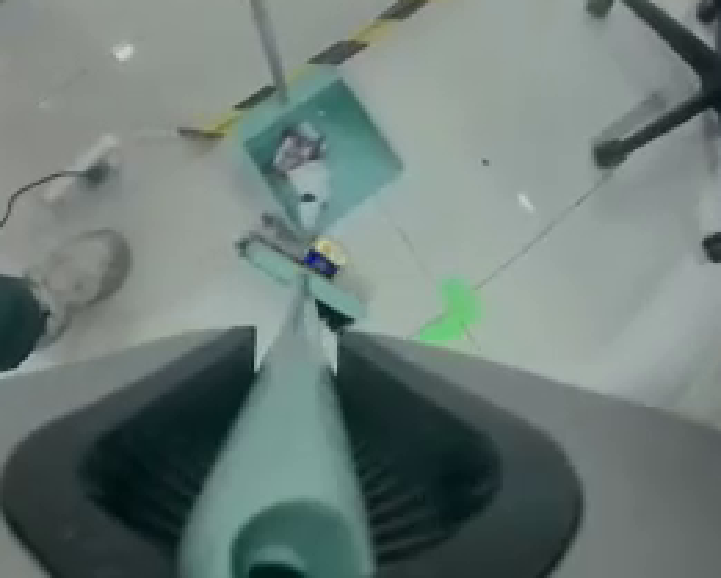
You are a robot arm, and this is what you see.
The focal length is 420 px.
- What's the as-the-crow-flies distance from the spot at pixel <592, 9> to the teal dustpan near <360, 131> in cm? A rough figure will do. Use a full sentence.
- The distance separating the spot at pixel <592, 9> and the teal dustpan near <360, 131> is roughly 65 cm.
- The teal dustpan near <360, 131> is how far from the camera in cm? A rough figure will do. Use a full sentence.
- The teal dustpan near <360, 131> lies at roughly 73 cm from the camera.
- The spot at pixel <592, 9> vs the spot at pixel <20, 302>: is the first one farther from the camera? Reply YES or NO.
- YES
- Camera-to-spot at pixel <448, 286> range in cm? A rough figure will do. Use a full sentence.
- The spot at pixel <448, 286> appears at a camera distance of 81 cm.
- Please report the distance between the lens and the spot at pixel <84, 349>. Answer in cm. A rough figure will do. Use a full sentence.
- From the look of it, the spot at pixel <84, 349> is 75 cm from the camera.
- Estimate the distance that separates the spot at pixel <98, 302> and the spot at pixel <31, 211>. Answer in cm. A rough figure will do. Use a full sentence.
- Taking depth into account, the spot at pixel <98, 302> and the spot at pixel <31, 211> are 24 cm apart.
